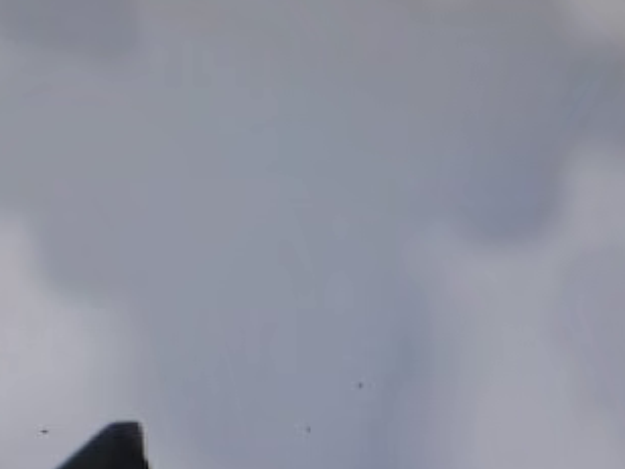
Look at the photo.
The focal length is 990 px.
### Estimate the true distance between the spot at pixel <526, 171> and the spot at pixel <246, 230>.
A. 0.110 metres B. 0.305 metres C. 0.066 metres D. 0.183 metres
C

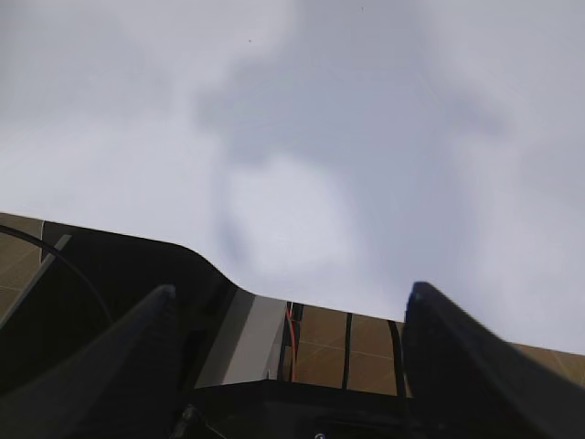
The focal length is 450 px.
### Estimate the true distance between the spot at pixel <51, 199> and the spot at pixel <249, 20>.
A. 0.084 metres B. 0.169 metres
B

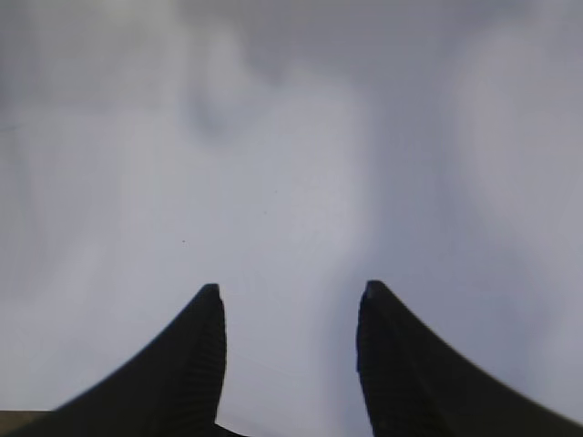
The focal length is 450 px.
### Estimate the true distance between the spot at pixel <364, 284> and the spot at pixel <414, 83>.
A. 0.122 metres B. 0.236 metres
A

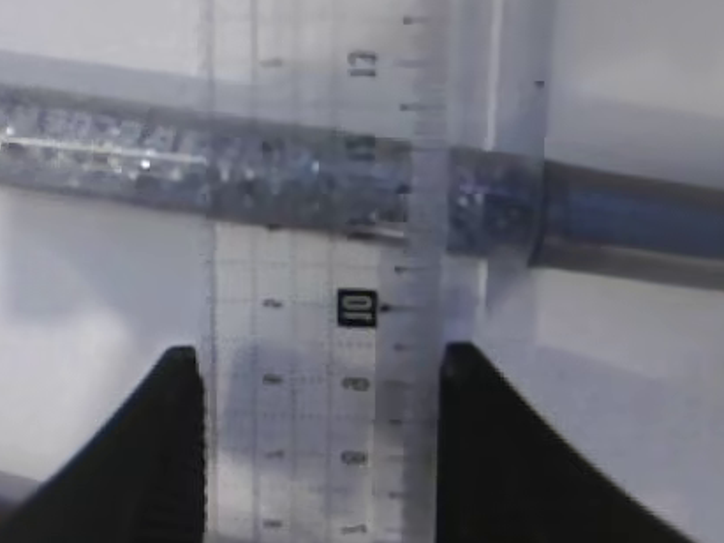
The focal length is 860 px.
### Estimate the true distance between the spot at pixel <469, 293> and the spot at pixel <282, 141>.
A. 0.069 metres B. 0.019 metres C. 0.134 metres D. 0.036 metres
D

